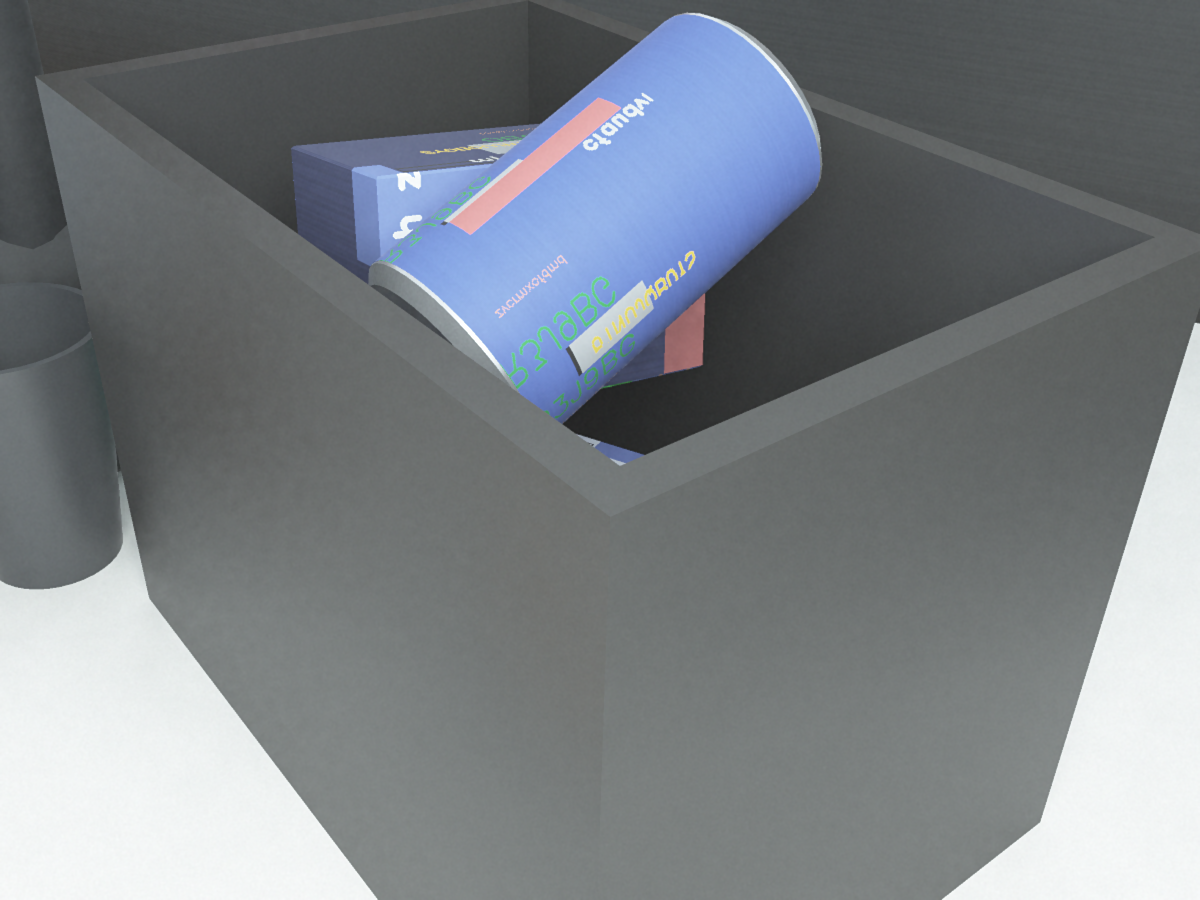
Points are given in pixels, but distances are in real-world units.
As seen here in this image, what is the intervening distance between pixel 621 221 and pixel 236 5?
0.854 m

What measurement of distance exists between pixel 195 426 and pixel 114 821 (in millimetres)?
145

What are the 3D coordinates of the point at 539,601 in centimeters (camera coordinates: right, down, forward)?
(-1.2, 3.0, 26.0)

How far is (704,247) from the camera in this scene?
349 millimetres

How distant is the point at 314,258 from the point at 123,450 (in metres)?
0.218

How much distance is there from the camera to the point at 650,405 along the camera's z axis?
0.539 metres

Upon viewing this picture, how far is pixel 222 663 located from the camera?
481 mm

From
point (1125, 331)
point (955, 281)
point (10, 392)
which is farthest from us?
point (10, 392)

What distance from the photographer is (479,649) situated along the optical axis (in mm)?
291

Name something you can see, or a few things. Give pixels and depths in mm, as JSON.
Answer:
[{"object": "can", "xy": [612, 213], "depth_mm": 334}]

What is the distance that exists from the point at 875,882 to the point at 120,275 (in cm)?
30.1

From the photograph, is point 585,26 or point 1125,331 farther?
point 585,26

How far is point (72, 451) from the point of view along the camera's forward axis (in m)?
0.515

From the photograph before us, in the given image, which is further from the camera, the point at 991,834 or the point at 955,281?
the point at 991,834

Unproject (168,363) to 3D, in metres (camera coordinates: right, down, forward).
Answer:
(-0.136, -0.027, 0.409)

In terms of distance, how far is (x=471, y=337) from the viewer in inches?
12.64

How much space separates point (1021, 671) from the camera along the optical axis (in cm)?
38.0

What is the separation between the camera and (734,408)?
49.5 cm
